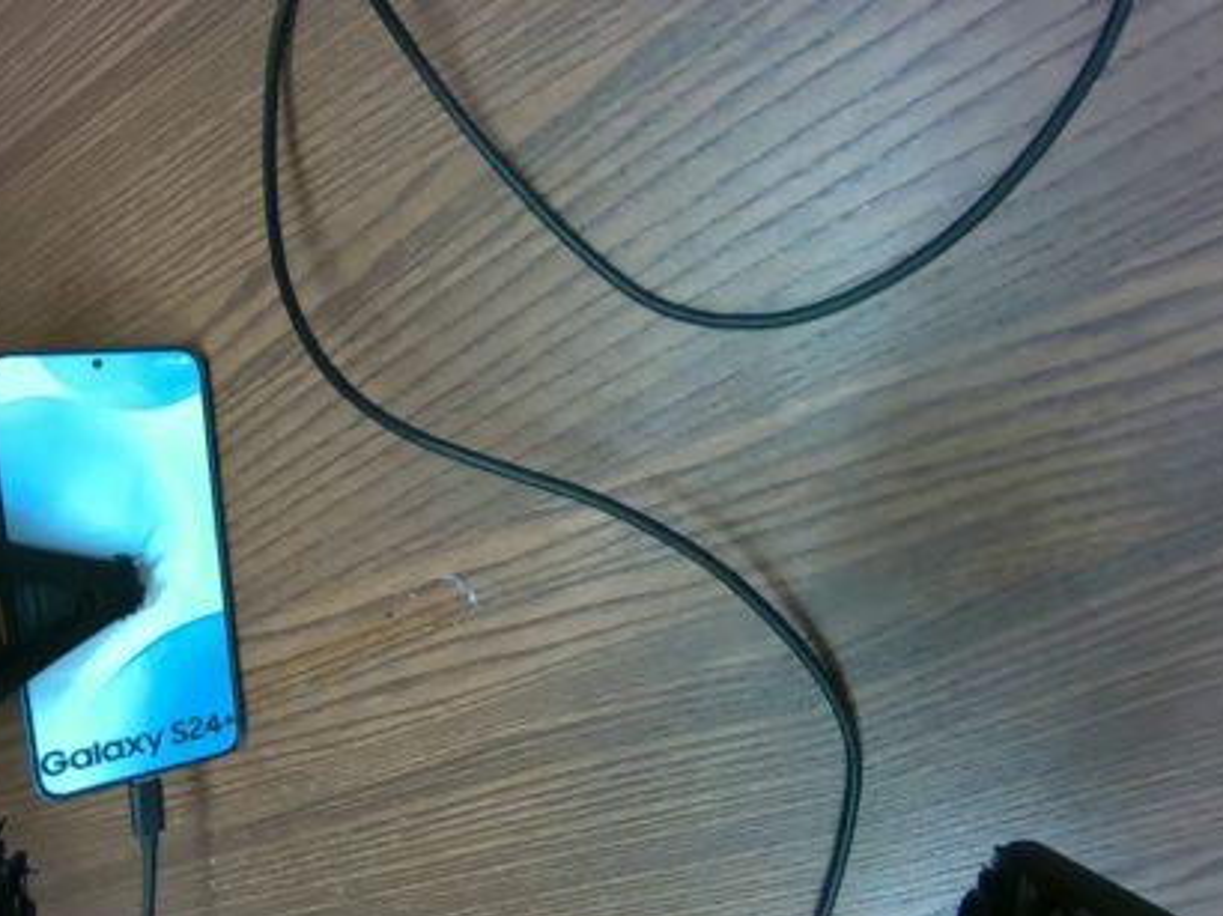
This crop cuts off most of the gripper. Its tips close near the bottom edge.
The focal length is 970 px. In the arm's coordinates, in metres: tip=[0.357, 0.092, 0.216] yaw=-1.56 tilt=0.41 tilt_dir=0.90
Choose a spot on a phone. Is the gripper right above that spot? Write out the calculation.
Phone: at (96, 416)
Going straight down, the gripper lands at: (749, 527)
Error right in the picture ≈ -0.228 m
Error up in the picture ≈ 0.032 m
Picture right, in the arm's axes = (cos(yaw), sin(yaw)) = (cos(-1.56), sin(-1.56)) = (0.011, -1.000)
Picture up, in the arm's axes = (-sin(yaw), cos(yaw)) = (1.000, 0.011)
Move = error right × picture right + error up × picture up = -0.228 × (0.011, -1.000) + 0.032 × (1.000, 0.011) = (0.029, 0.228) m
New position = tip + move = (0.357, 0.092) + (0.029, 0.228) = (0.386, 0.320) m
Distance to move = √(0.029² + 0.228²) = 0.230 m
Lined up (within 0.02 m)? 0.230 ≥ 0.02, so no
